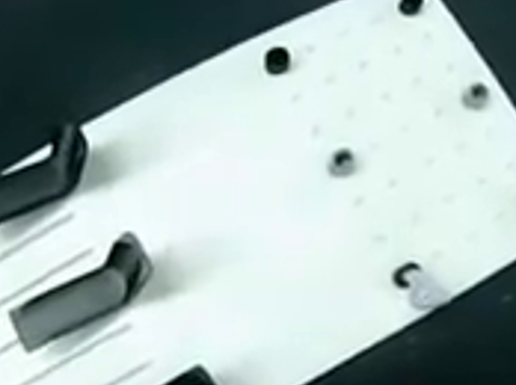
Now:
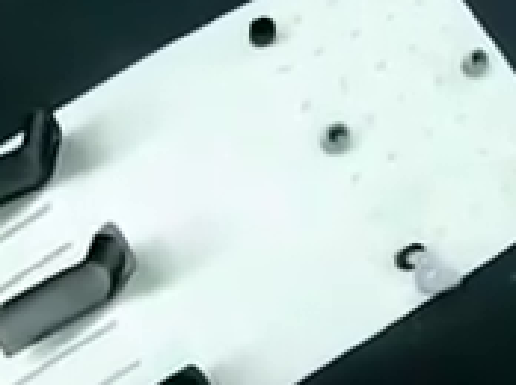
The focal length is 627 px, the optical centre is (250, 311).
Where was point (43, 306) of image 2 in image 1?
[62, 307]
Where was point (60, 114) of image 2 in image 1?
[87, 128]
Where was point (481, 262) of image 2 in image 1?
[474, 282]
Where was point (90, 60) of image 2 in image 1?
[115, 80]
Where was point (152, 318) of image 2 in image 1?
[164, 322]
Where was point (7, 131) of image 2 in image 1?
[36, 143]
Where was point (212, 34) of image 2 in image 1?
[229, 60]
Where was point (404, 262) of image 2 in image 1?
[400, 280]
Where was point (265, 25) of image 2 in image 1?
[280, 54]
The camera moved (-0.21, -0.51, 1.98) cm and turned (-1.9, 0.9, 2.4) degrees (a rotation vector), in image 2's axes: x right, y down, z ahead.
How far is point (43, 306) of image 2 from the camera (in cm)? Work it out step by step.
In image 1: (62, 307)
Lens distortion: too large to triangulate
Depth ≈ 23.6 cm
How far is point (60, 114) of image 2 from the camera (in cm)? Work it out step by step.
In image 1: (87, 128)
Lens distortion: too large to triangulate
Depth ≈ 26.4 cm
